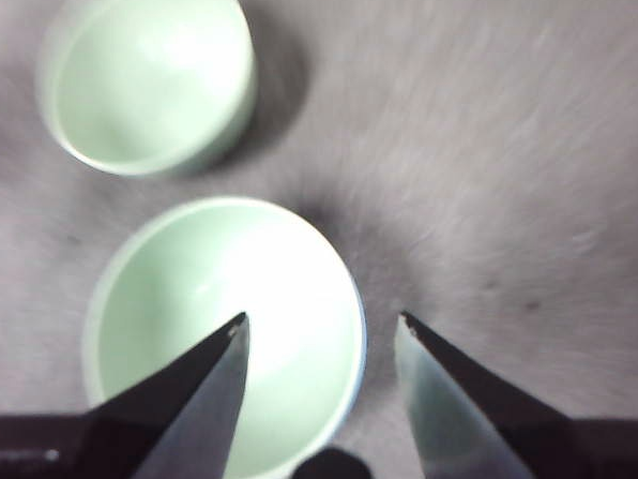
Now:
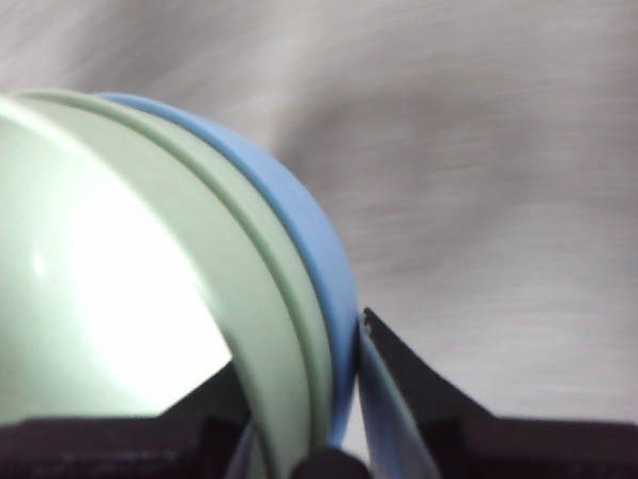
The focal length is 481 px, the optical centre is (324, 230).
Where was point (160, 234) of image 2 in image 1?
moved
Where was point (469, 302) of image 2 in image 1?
[574, 349]
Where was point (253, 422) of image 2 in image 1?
on the gripper
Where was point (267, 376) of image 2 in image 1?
moved
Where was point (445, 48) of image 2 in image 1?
[606, 133]
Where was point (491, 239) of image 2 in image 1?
[608, 302]
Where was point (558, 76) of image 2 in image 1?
out of view
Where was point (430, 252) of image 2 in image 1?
[549, 296]
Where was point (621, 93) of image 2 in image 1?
out of view
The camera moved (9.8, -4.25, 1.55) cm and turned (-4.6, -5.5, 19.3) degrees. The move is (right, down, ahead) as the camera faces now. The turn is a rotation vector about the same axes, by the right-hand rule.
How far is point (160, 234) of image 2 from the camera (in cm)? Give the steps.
In image 1: it moved, so can't triangulate
Depth by eye ≈ 7.7 cm
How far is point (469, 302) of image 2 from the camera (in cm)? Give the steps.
In image 1: (574, 349)
Lens distortion: small
Corrected for the turn = (574, 349) rotated by (4.6, 5.5, -19.3) degrees = (653, 214)
Parallax in x = 653 - 469 = 184 px
Pixels from centre = 653 - 324 = 329 px
Depth = (focal length * move right - pixels from centre * move ahead) / parallax = (481 * 9.8 - 329 * 1.55) / 184 = (4713.8 - 509.95) / 184 = 4203.85 / 184 = 22.8 cm
